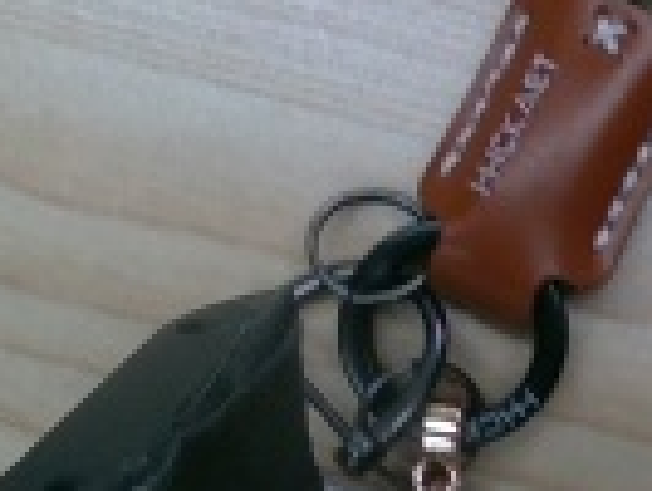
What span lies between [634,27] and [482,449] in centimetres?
5.4

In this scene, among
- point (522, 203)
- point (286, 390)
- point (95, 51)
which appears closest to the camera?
point (286, 390)

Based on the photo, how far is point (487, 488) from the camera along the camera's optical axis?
0.428 feet

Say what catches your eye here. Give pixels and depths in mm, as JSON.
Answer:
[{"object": "keychain", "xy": [566, 174], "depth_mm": 119}]

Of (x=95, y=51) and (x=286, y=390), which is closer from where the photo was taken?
(x=286, y=390)

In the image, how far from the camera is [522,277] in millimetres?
120

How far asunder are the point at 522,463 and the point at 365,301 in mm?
28

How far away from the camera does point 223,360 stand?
8.6 cm

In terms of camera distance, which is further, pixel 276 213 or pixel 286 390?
pixel 276 213

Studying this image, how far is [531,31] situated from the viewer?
123 millimetres

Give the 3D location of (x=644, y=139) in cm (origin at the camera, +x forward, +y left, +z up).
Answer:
(11.9, -3.6, 1.2)

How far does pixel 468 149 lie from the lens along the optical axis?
0.124 meters

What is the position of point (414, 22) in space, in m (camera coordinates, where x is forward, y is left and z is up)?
(0.137, -0.012, 0.028)

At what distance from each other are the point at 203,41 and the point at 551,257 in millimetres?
54

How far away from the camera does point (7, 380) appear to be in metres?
0.146

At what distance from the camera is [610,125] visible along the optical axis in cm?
11.9

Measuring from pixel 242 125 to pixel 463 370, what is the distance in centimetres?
4.2

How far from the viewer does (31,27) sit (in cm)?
14.9
